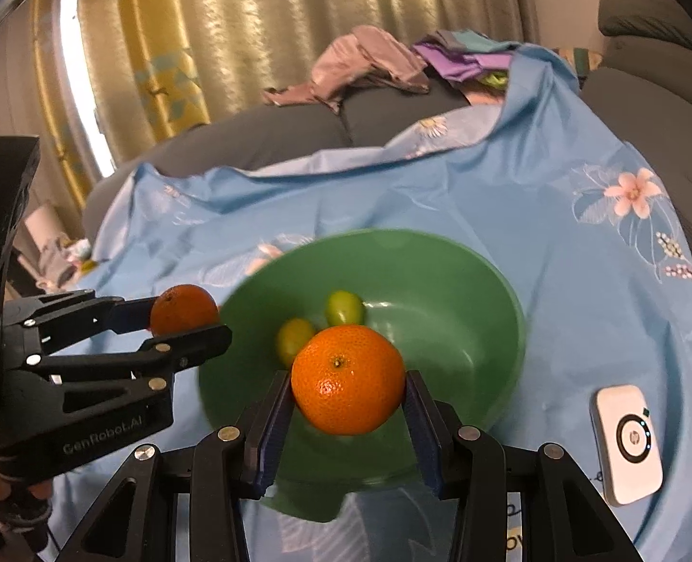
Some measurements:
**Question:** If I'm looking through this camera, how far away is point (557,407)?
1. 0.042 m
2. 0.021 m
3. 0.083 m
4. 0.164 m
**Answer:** 4

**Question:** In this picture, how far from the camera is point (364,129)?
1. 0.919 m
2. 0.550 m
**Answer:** 2

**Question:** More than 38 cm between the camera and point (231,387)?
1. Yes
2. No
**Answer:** 2

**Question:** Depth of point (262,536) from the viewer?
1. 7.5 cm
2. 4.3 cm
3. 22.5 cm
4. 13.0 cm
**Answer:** 4

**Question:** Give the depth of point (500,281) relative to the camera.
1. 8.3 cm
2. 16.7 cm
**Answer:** 2

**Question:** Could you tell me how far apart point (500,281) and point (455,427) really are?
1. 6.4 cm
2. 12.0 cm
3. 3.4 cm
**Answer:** 2

